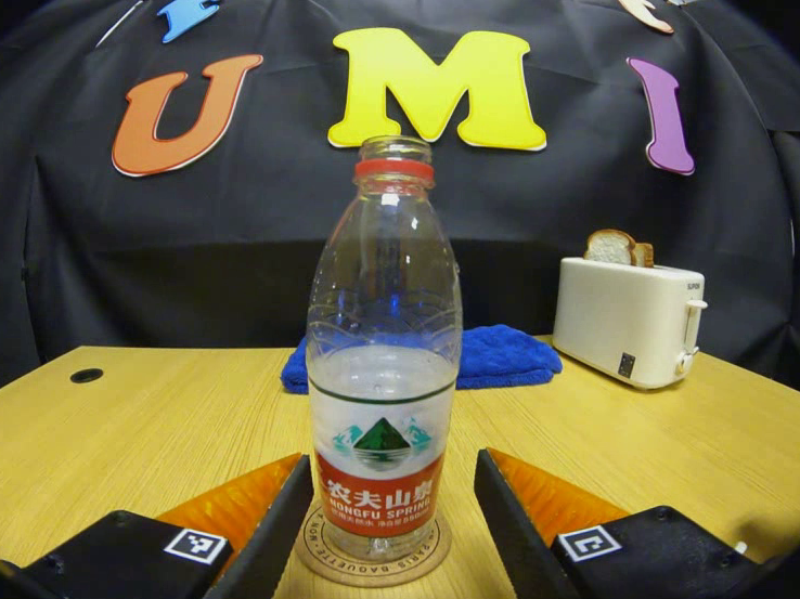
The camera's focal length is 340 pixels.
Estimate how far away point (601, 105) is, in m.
0.401
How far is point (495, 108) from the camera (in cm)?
43.3
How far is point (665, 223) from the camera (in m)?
0.463
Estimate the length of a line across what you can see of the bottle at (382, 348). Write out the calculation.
True size ≈ 5.3 cm
Opposite edges: (305, 344), (460, 352)
Size in the image = √((460 − 305)² + (352 − 344)²) = 155 px
